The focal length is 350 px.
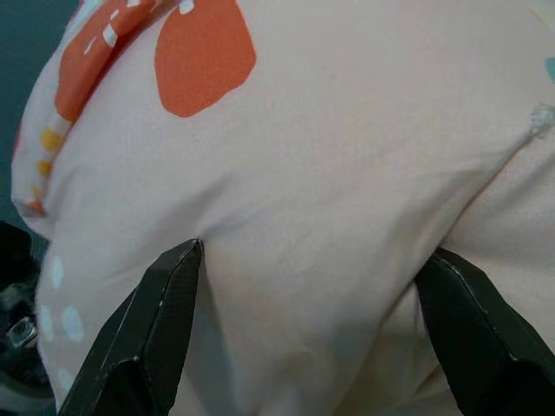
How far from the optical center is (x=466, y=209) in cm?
9.2

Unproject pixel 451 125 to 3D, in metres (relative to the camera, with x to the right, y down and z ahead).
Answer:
(0.045, -0.021, 0.091)

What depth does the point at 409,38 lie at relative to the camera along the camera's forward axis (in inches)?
3.91

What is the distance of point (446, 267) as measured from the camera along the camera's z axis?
88 millimetres

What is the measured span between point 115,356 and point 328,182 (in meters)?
0.06

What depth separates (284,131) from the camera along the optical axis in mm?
100

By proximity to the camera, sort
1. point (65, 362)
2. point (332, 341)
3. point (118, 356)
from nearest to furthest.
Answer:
1. point (118, 356)
2. point (332, 341)
3. point (65, 362)

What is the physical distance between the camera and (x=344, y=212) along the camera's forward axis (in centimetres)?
8.9

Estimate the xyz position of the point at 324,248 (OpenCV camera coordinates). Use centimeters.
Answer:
(1.2, 1.1, 8.9)

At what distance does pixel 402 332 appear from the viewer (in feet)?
0.31

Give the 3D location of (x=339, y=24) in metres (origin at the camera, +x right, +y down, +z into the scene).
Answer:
(0.018, -0.054, 0.105)

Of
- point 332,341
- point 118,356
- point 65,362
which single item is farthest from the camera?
point 65,362

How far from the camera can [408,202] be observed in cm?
8.7

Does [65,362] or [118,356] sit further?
[65,362]

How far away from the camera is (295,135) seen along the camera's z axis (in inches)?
3.86

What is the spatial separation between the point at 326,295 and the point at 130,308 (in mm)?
46

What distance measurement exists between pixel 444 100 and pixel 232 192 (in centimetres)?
6.3

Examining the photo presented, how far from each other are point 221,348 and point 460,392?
0.06 meters

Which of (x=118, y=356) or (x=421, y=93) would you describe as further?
(x=421, y=93)

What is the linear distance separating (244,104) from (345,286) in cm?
6.4

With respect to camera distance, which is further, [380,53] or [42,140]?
[42,140]

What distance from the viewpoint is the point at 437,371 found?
97 millimetres
